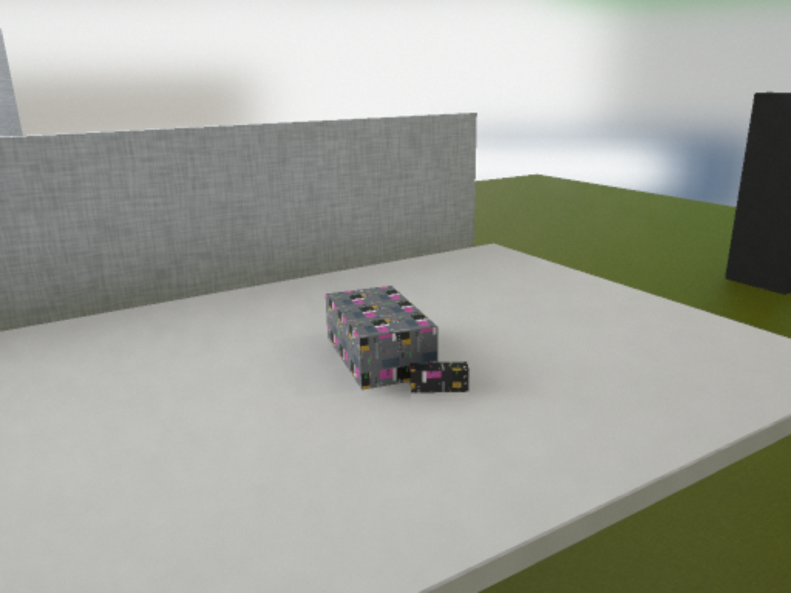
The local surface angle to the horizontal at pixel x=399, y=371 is 90°.
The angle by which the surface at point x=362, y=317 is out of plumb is 90°.
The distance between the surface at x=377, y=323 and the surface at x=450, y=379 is 12.1 cm.
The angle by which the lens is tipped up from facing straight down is 71°.
